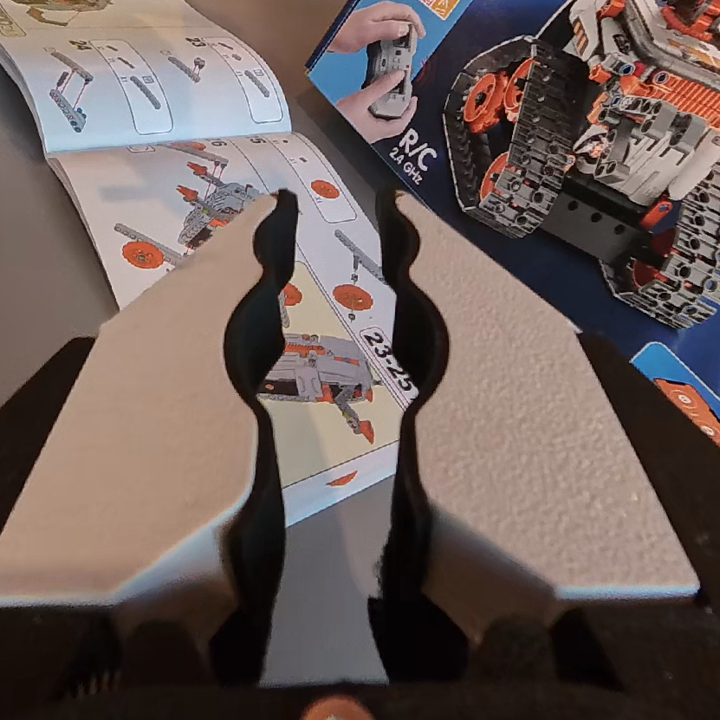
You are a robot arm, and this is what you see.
### Tell which is farther away: point (424, 167) or point (574, 491).
1: point (574, 491)
2: point (424, 167)
2

### What distance separates the open instruction booklet at (147, 55) from the camera?
1: 64 cm
2: 32 cm
2

### Measured from the camera, is point (630, 536) farther than point (214, 178)?
1: Yes
2: No
2

### Distance of point (126, 59) from the lens?
1: 61 cm
2: 32 cm
2

